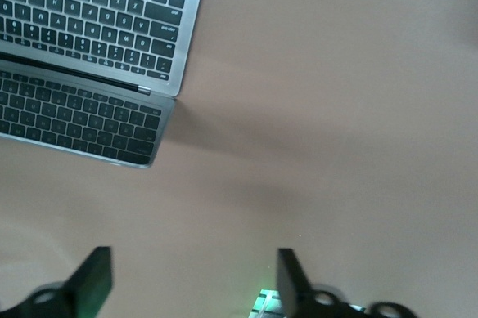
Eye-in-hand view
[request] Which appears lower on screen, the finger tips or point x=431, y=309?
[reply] Point x=431, y=309
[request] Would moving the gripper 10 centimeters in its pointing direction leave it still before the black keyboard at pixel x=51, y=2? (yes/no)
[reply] Yes
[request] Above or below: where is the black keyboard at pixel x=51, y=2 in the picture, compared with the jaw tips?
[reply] Above
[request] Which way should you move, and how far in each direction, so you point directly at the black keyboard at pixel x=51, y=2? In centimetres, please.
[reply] left by 16.9, up by 19.0
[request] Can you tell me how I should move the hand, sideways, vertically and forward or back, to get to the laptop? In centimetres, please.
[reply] left by 15.1, up by 15.9, forward by 21.3
